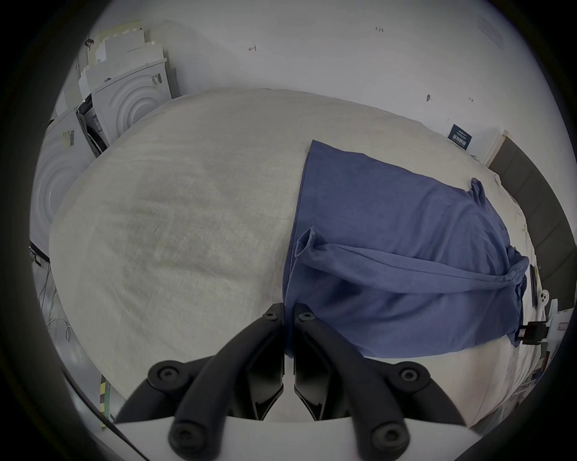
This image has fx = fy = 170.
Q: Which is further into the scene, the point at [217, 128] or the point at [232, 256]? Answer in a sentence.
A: The point at [217, 128] is farther.
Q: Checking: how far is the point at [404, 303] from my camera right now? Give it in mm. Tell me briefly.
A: Somewhere near 147 millimeters.
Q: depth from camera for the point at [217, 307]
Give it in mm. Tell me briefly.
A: Roughly 147 millimeters from the viewpoint.
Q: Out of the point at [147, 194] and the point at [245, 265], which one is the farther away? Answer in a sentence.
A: My answer is the point at [147, 194].
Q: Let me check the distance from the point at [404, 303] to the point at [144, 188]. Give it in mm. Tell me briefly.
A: Close to 432 millimeters.
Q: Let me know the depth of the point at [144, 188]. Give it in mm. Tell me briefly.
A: About 233 millimeters.
